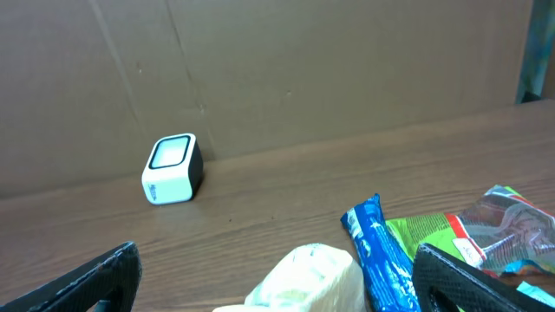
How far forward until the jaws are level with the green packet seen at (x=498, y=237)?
12.0 cm
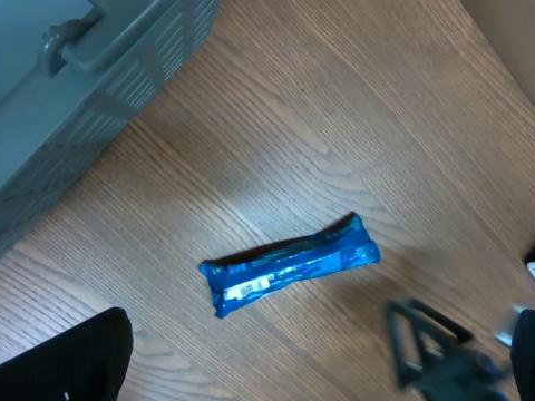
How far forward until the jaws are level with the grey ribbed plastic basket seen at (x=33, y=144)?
8.5 cm
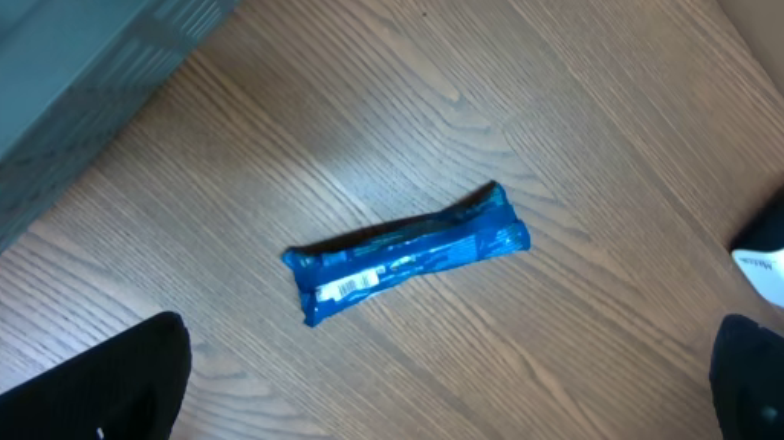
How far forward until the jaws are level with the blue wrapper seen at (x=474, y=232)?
26.6 cm
